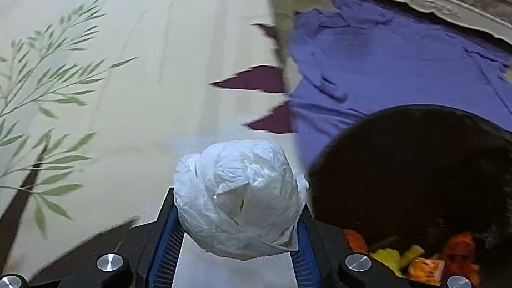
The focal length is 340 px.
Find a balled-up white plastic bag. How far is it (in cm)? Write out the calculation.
Location: (241, 200)
Edge pixels: (178, 211), (302, 188)
Span in the image = sqrt((302 - 178)^2 + (211 - 188)^2) = 126 px
Physical span: about 3.8 cm
Depth = focal length * physical span / span in the image = 340 * 3.8 / 126 = 10.3 cm
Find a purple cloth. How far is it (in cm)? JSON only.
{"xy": [391, 56], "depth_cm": 126.1}
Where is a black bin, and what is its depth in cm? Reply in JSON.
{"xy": [457, 178], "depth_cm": 31.5}
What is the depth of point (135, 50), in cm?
26.7
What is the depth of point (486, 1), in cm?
118.6
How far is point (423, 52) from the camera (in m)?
1.275
